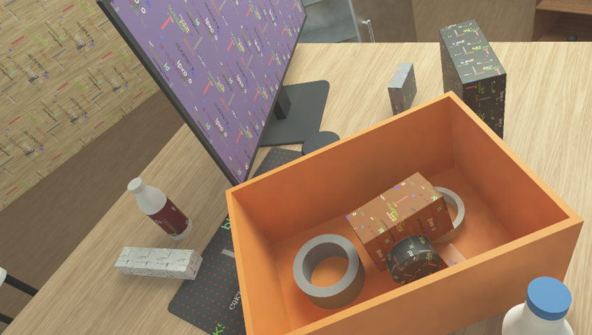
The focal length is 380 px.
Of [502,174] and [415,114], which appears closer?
[502,174]

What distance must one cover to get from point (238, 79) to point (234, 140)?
0.392 feet

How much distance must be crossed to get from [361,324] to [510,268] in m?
0.178

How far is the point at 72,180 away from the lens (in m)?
2.475

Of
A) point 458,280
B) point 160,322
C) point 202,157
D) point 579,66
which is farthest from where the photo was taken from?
point 202,157

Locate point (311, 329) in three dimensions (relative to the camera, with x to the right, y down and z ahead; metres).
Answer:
(0.016, 0.176, 0.418)

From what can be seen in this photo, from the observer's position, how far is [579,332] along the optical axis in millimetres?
477

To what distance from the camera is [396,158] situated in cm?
64.1

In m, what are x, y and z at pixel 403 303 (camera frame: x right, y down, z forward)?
(0.119, 0.150, 0.424)

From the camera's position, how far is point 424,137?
622 millimetres

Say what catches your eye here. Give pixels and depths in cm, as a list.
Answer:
- monitor (225, 71): 68.5 cm
- box (401, 218): 51.8 cm
- bottle (160, 209): 74.7 cm

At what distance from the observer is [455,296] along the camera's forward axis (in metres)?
0.447

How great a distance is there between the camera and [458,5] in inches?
89.71

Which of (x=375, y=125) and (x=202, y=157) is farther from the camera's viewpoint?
(x=202, y=157)

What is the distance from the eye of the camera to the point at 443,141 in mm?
640

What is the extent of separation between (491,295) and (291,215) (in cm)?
32.8

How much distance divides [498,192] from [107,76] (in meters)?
2.688

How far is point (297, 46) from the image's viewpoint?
1.171m
